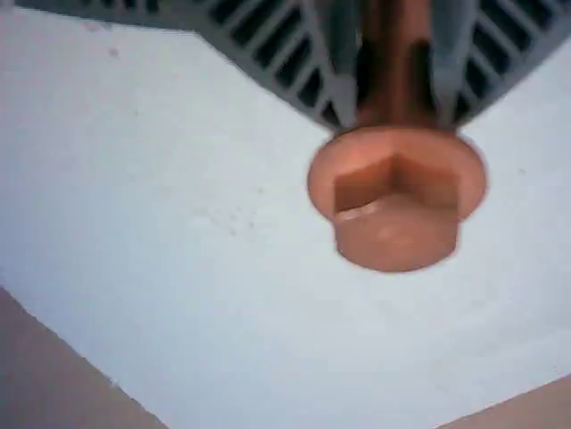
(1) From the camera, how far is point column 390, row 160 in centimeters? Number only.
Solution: 7.7
